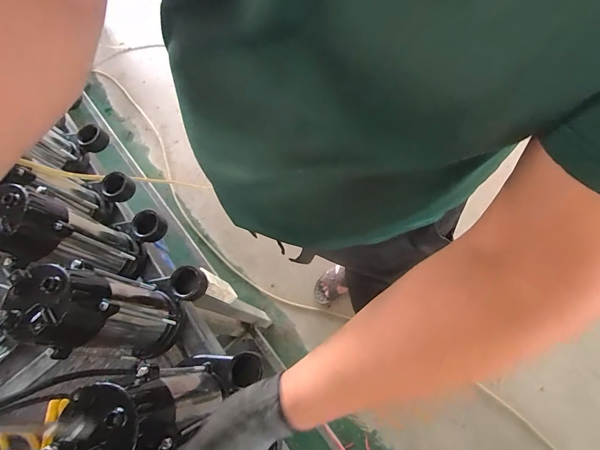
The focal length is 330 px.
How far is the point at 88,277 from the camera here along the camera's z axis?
1.321 ft

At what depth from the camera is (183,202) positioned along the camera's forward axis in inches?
63.95

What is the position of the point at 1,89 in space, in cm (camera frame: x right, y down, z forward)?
(-20.8, -9.4, 24.0)

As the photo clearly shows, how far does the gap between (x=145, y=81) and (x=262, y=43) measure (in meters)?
2.068

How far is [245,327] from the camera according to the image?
1151mm

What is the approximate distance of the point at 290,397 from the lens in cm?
30.5

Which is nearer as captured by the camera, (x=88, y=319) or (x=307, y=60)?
(x=307, y=60)

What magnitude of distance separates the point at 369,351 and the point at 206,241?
1.349 metres

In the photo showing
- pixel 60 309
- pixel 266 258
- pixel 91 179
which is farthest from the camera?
pixel 266 258

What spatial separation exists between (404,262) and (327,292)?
0.824 metres

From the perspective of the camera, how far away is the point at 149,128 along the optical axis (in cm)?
187.7

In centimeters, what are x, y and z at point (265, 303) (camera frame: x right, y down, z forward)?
(-13.7, 32.1, 135.7)

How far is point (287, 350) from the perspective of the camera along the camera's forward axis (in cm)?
129.1

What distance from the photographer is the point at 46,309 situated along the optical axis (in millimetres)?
362

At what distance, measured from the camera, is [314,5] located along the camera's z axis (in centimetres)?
18.7

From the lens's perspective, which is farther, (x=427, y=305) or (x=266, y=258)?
(x=266, y=258)

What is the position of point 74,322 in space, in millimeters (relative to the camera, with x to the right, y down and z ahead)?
(-250, 109, 377)

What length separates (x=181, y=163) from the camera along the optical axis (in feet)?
5.577

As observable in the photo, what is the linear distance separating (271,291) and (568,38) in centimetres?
132.4

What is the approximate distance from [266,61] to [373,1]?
7.9 centimetres

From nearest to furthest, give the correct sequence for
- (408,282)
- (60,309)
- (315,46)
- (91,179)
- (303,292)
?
(315,46) → (408,282) → (60,309) → (91,179) → (303,292)

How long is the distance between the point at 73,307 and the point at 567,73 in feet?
1.516

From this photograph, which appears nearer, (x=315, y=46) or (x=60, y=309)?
(x=315, y=46)
